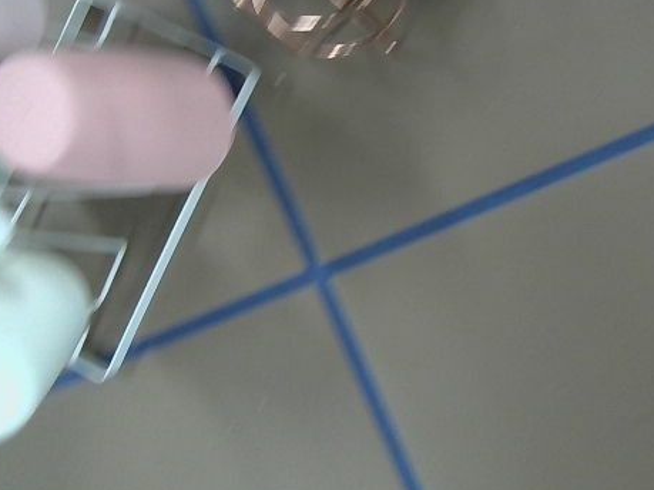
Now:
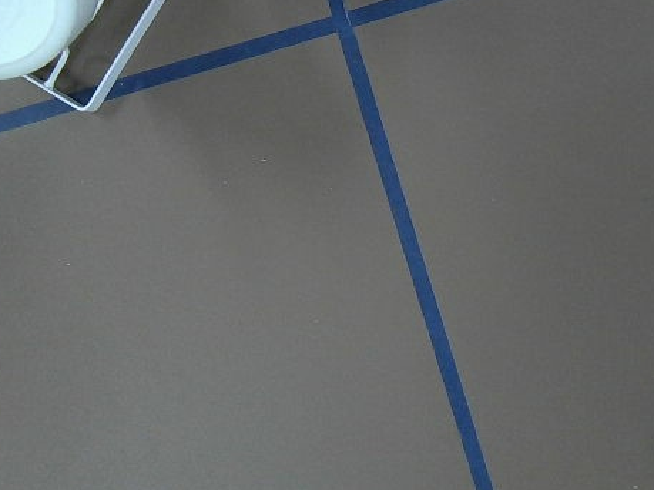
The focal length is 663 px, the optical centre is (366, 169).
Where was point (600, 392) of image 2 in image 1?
out of view
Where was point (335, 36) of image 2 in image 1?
[314, 286]
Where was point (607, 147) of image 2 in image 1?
[585, 370]
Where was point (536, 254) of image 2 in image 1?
[527, 481]
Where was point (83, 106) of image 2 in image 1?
[104, 372]
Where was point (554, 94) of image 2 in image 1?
[525, 323]
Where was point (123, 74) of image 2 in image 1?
[134, 341]
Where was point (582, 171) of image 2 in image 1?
[562, 396]
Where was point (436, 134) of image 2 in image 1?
[415, 370]
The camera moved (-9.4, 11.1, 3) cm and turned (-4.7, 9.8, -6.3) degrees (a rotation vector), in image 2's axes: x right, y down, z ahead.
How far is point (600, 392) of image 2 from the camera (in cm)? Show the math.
Match in image 1: out of view, so can't triangulate
Depth: about 40.0 cm
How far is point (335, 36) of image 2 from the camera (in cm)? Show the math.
Match in image 1: (314, 286)
Lens distortion: small
Without the rotation = (314, 286) rotated by (4.7, -9.8, 6.3) degrees = (189, 220)
Shift in y = 220 - 36 = 184 px
Pixels from centre = 220 - 169 = 51 px
Depth = (focal length * move down - pixels from centre * move ahead) / shift = (663 * 11.1 - 51 * 3) / 184 = (7359.3 - 153) / 184 = 7206.3 / 184 = 39.2 cm
